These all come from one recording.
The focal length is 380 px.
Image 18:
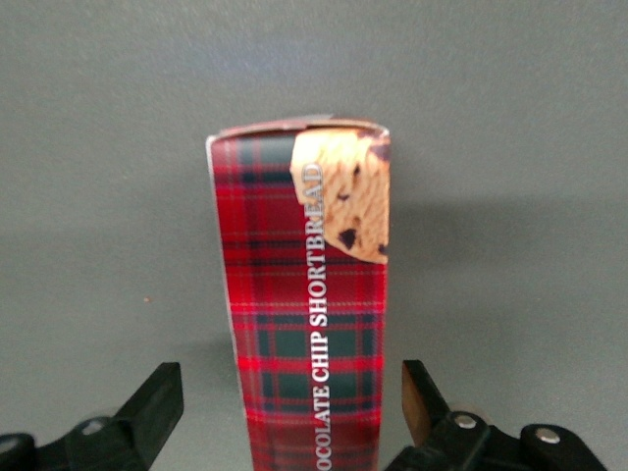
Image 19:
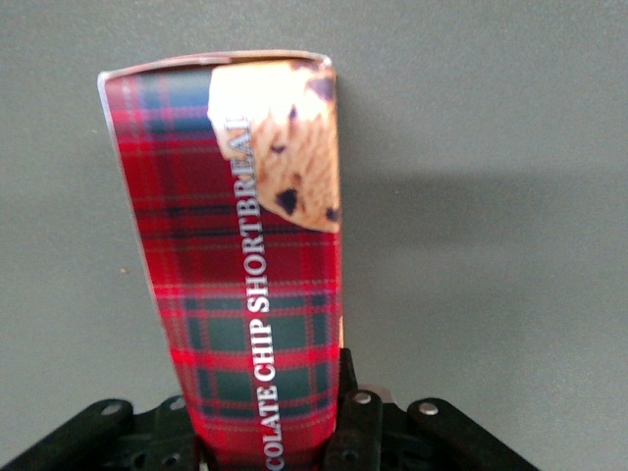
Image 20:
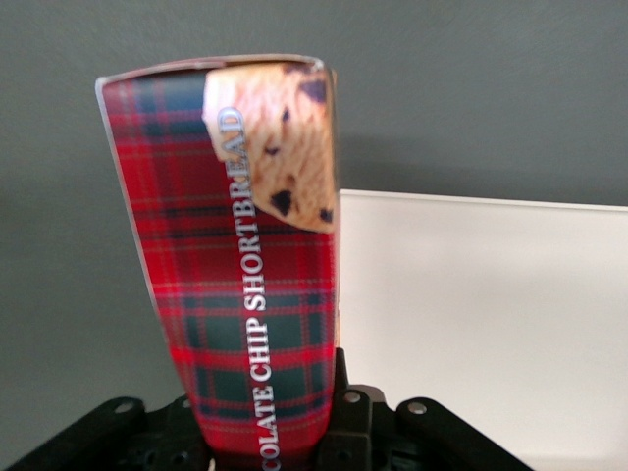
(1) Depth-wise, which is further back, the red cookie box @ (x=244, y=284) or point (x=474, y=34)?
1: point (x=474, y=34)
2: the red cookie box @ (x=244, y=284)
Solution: 1: point (x=474, y=34)
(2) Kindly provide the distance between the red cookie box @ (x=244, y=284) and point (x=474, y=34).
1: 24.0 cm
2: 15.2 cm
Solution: 1: 24.0 cm
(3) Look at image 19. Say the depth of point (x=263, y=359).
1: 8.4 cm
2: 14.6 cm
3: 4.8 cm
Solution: 1: 8.4 cm
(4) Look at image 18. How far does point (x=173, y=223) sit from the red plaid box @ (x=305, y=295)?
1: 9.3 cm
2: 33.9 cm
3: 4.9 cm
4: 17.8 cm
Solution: 1: 9.3 cm
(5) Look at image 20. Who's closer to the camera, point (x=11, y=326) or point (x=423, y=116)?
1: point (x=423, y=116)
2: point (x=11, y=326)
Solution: 1: point (x=423, y=116)
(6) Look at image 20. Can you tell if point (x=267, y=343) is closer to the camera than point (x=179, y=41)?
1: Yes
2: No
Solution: 1: Yes
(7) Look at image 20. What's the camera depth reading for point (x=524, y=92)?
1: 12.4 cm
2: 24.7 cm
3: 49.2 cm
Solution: 2: 24.7 cm
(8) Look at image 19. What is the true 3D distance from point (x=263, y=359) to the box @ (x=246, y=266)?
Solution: 2.2 cm
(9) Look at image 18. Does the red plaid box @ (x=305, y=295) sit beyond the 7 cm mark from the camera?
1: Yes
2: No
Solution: 1: Yes
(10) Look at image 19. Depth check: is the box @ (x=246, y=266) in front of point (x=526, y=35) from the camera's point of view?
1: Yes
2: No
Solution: 1: Yes
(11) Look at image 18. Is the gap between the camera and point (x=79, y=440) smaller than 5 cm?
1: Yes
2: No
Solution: 2: No
